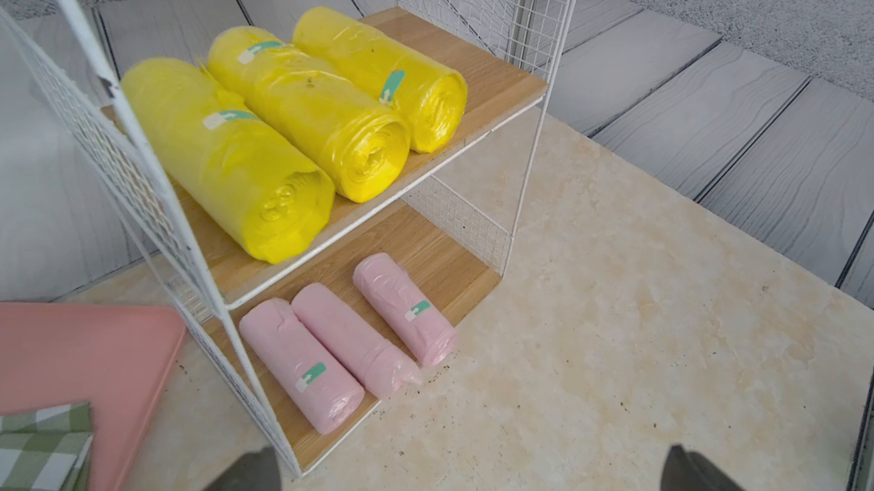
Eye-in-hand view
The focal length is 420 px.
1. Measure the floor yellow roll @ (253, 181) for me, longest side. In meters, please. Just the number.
0.138
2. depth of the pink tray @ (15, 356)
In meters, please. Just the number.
0.401
